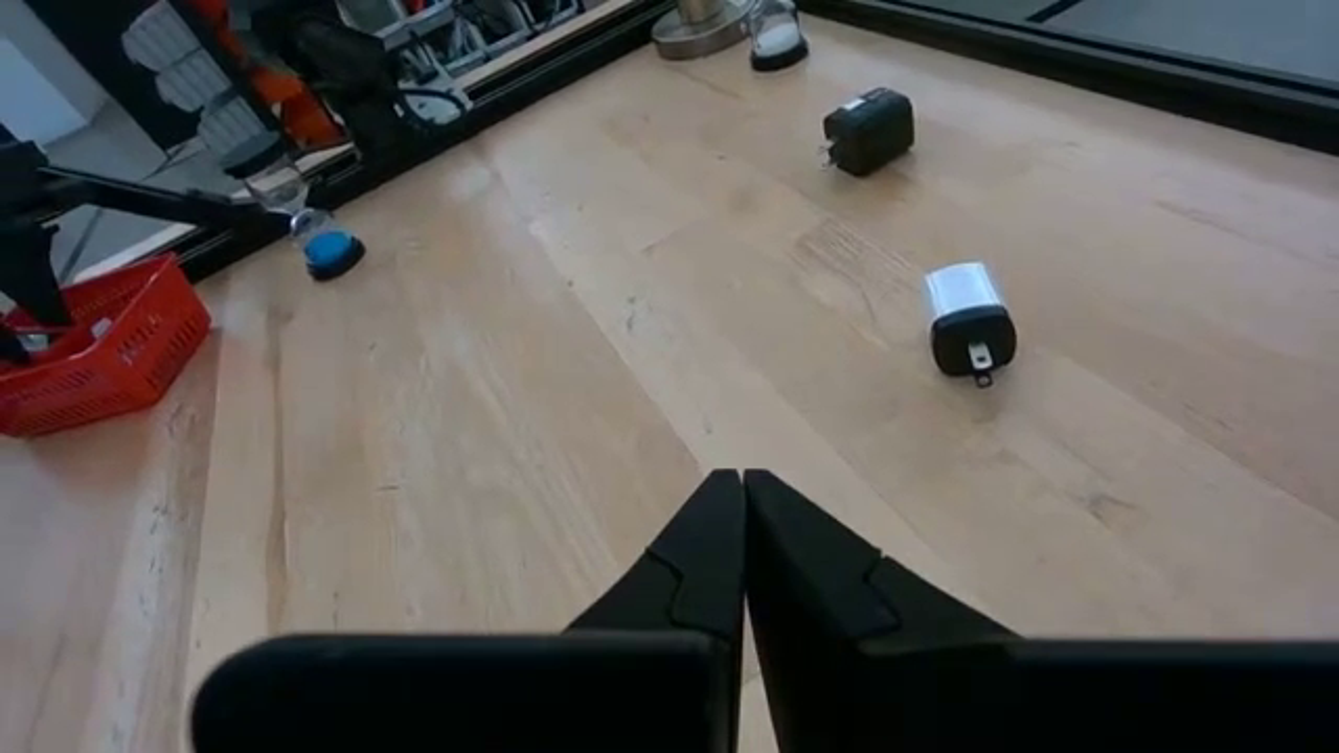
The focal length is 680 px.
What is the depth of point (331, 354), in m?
0.436
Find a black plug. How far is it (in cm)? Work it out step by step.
Location: (867, 126)
Endpoints: (852, 100), (887, 163)
Apparent size = √((887 - 852)² + (163 - 100)²) = 72 px
True size ≈ 3.9 cm
Distance from the camera = focal length × true size / apparent size = 680 × 3.9 / 72 = 36.8 cm
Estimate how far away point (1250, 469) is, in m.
0.210
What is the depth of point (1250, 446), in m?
0.215
